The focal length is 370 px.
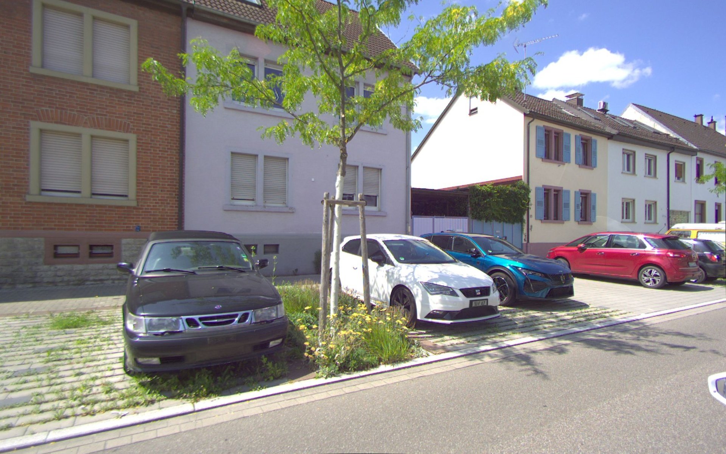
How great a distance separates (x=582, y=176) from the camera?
20.4 metres

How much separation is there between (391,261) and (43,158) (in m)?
8.85

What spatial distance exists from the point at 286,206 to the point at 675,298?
34.8 feet

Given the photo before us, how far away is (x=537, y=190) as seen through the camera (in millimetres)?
18461

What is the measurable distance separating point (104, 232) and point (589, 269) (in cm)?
1455

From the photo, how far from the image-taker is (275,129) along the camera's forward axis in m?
6.19

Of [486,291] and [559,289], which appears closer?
[486,291]

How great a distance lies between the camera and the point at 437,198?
58.5ft

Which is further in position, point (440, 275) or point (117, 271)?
point (117, 271)

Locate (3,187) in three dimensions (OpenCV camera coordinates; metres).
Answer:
(-8.24, -0.92, 8.48)

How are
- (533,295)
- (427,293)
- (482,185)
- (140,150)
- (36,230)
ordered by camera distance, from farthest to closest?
(482,185) > (140,150) > (36,230) > (533,295) > (427,293)

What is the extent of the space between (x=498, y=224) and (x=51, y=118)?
16.1 metres

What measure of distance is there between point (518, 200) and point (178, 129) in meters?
14.4

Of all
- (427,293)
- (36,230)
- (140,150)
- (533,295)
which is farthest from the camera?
(140,150)

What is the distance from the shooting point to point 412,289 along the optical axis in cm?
581

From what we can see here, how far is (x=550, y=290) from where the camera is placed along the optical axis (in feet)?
25.5

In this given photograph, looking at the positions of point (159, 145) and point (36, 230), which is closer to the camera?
point (36, 230)

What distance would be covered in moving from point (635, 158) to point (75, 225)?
92.3ft

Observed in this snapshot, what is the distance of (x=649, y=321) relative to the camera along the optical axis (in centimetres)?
663

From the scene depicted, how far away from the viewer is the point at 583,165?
20451 mm

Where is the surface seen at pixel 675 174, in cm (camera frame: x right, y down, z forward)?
(2191, -377, 2635)

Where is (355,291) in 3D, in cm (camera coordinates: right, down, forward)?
(-20, 113, 714)

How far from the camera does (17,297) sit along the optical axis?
23.1 feet
